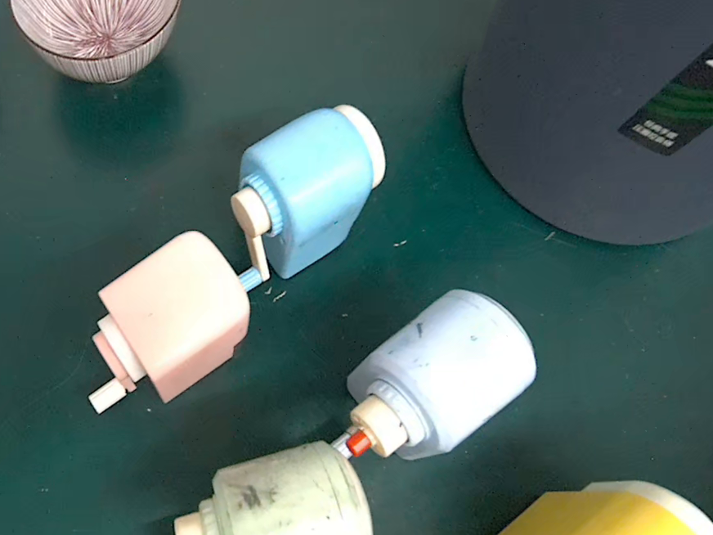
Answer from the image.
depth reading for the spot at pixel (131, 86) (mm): 383
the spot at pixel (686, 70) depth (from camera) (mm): 293
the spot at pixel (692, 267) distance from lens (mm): 426
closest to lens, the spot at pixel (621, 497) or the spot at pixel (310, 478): spot at pixel (310, 478)
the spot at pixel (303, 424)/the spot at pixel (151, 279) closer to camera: spot at pixel (151, 279)
